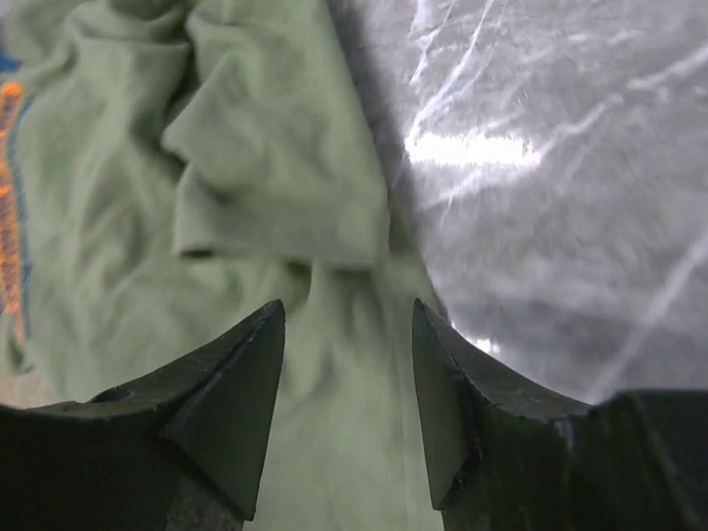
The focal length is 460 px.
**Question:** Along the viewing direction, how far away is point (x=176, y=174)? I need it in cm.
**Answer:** 20 centimeters

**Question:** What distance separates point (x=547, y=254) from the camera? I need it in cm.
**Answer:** 16 centimeters

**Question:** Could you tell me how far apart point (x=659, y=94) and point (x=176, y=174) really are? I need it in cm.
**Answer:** 18 centimeters

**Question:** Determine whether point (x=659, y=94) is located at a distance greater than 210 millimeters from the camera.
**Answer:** nope

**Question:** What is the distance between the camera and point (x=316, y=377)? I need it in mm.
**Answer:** 223 millimeters

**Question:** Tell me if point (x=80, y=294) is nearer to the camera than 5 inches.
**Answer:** nope

